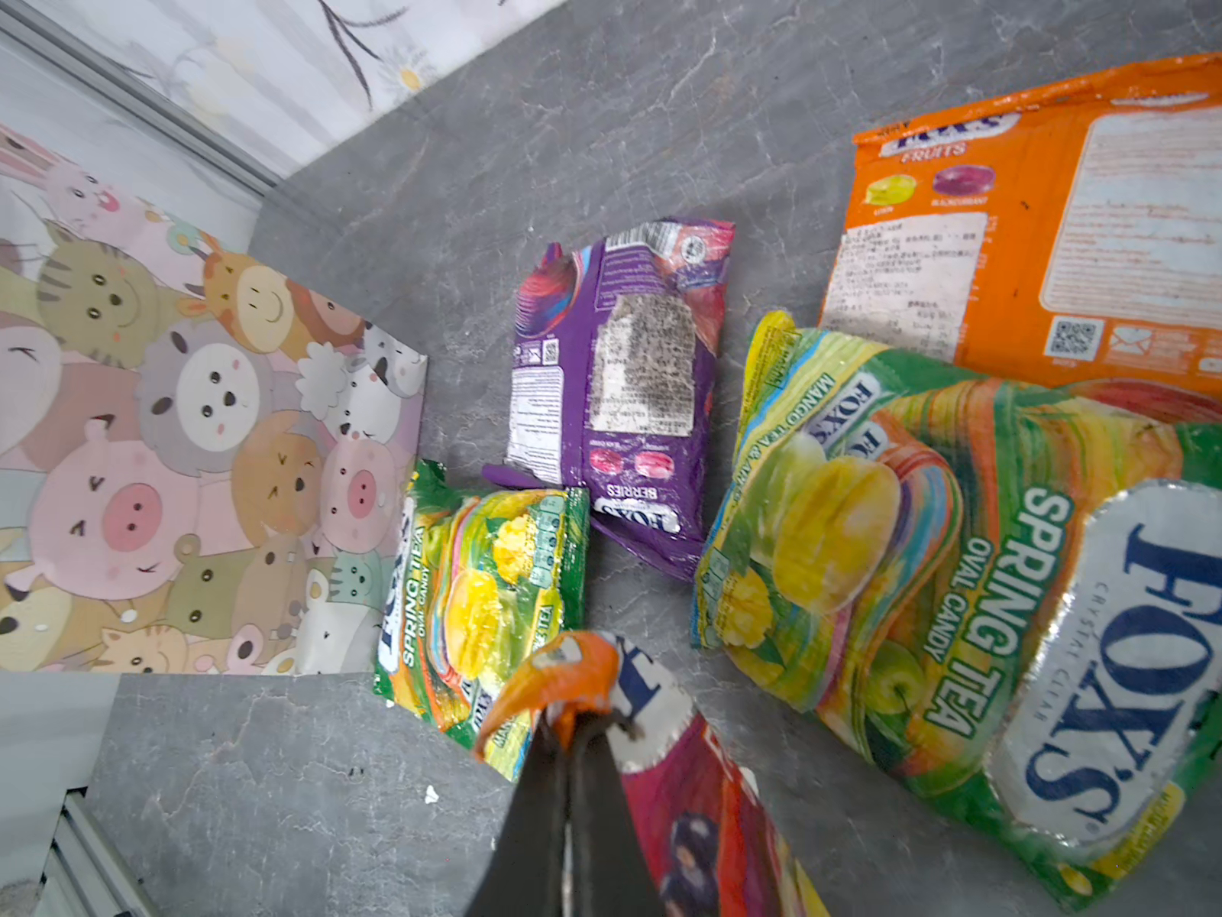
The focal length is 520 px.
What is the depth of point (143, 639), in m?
0.237
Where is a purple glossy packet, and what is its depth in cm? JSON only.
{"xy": [622, 307], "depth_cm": 23.6}
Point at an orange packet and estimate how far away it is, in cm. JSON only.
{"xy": [1060, 246], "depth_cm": 16.3}
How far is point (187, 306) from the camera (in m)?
0.252
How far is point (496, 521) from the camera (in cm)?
26.1
